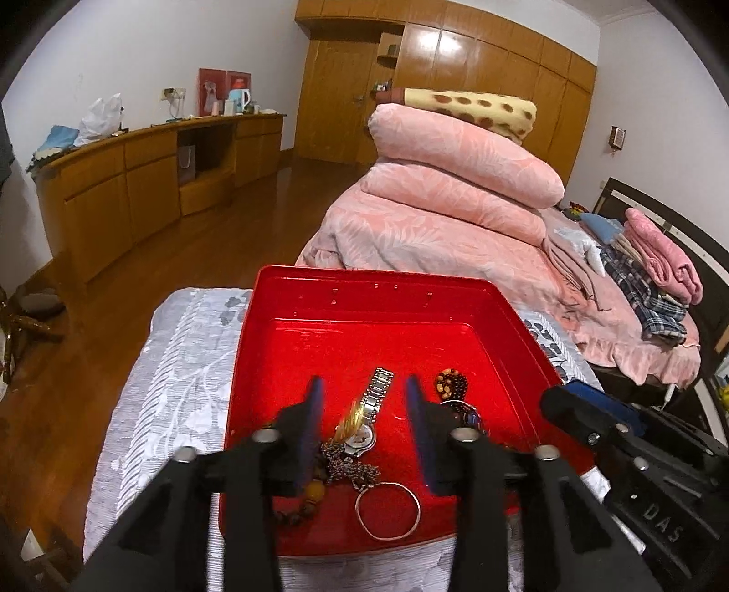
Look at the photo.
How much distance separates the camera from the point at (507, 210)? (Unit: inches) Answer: 29.8 inches.
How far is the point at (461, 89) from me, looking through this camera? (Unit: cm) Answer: 217.8 centimetres.
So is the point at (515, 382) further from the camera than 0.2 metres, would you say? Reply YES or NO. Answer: YES.
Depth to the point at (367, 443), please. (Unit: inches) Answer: 7.5 inches.
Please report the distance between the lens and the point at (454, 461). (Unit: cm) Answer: 6.9 centimetres.
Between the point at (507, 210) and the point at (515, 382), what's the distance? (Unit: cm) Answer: 70.3 centimetres.
